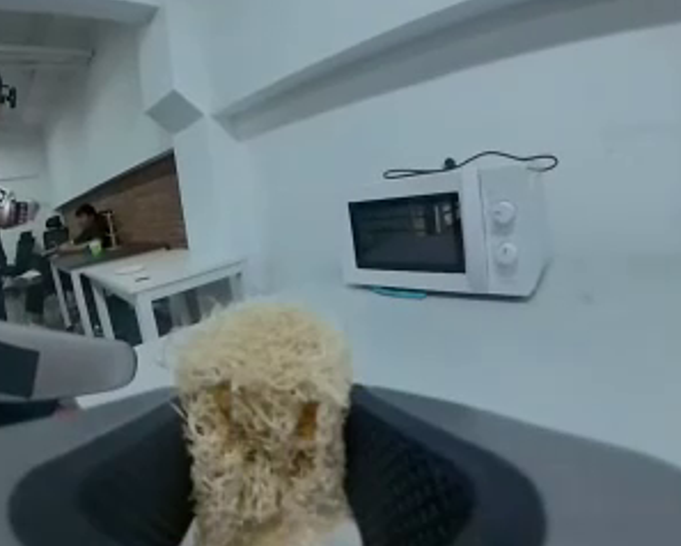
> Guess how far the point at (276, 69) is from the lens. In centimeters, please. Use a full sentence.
In this image, the depth of the point at (276, 69) is roughly 124.6 centimeters.
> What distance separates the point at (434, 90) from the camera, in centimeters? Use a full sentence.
The point at (434, 90) is at a depth of 107.9 centimeters.
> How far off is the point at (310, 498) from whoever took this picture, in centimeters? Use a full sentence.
From where the picture was taken, the point at (310, 498) is about 10.2 centimeters away.
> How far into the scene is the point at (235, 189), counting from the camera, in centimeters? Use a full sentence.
The depth of the point at (235, 189) is 168.7 centimeters.
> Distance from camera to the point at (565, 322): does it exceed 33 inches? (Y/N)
N
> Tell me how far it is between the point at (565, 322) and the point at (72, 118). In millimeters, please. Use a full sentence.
In the real scene, the point at (565, 322) and the point at (72, 118) are separated by 4722 millimeters, point to point.
